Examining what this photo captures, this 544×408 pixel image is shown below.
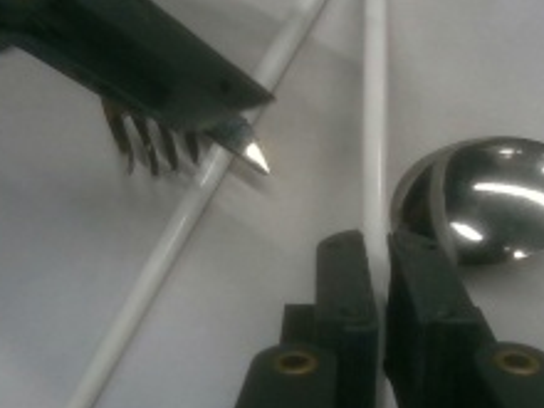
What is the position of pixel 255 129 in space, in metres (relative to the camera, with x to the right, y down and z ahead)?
(-0.004, -0.022, 0.163)

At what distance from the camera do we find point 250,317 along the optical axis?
0.457 feet

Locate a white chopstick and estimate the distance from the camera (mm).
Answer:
(374, 90), 162 mm

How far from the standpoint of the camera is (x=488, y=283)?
0.131 m

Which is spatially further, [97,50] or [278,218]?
[278,218]

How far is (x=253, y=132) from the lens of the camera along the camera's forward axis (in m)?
0.157

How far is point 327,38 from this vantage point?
0.572 feet

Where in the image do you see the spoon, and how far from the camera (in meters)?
(498, 204), 0.124 meters

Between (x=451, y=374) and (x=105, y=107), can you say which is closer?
(x=451, y=374)

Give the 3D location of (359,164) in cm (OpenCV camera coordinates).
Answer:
(2.6, -1.1, 15.4)

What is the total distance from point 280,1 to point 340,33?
24mm

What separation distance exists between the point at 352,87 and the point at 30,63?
4.06 inches

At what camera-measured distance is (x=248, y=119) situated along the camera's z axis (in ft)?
0.536

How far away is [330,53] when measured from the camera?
0.172 m

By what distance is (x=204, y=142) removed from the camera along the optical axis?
0.162 meters

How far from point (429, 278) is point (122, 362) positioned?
0.090 metres

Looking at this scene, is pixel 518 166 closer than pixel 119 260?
Yes

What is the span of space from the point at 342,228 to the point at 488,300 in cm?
4.2

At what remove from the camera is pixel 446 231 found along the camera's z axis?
0.409ft
